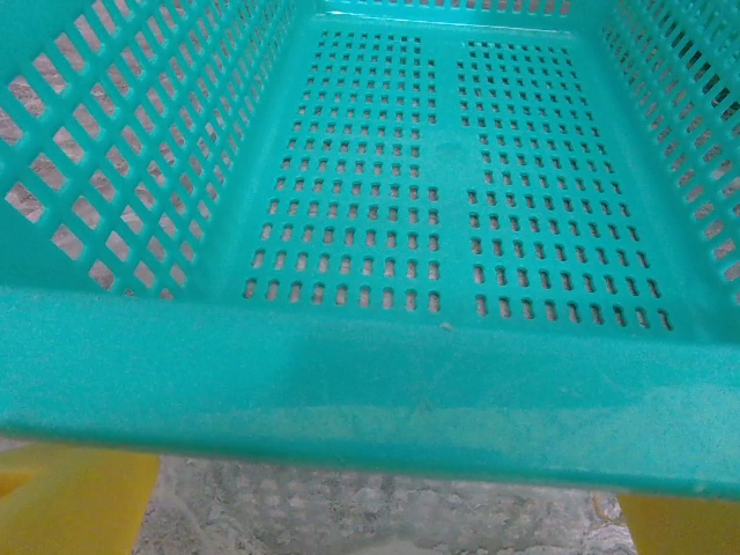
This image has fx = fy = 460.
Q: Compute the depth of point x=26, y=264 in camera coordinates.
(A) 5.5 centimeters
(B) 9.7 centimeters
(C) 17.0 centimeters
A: (B)
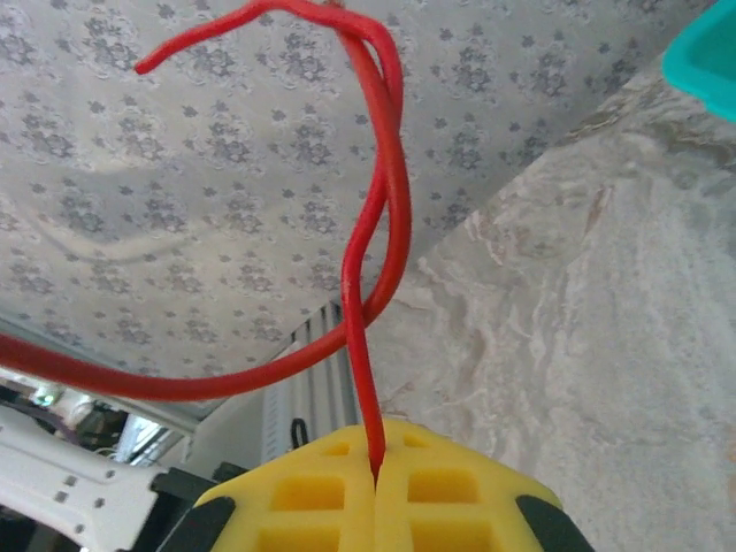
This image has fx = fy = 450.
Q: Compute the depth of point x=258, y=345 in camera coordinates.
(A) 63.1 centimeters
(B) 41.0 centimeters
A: (A)
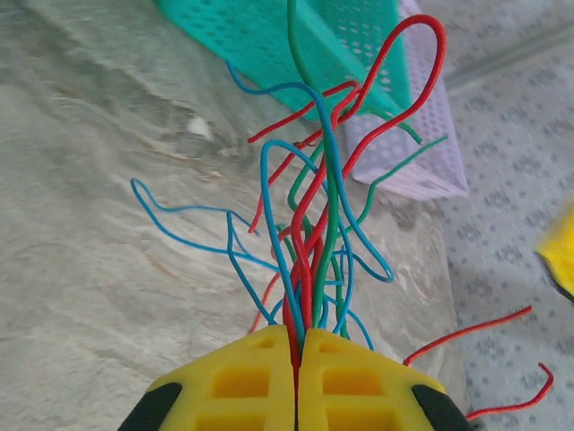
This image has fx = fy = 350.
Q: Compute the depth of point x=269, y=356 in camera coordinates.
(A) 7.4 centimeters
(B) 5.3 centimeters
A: (A)
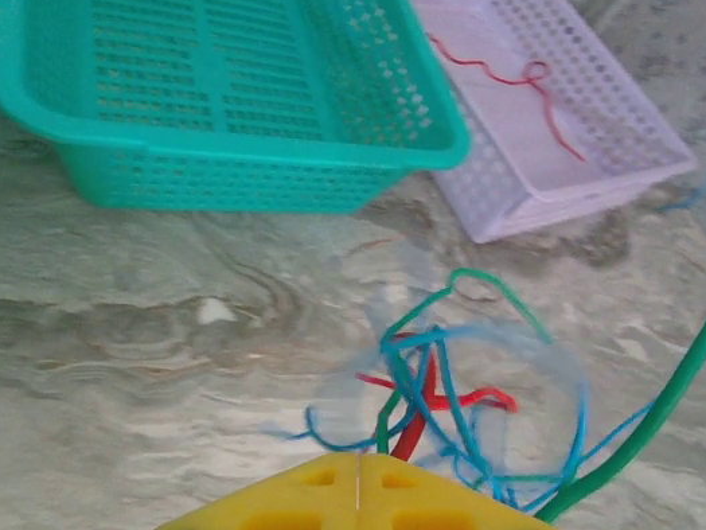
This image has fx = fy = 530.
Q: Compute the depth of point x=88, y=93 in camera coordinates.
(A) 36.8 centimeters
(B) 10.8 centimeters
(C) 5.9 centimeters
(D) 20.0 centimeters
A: (A)
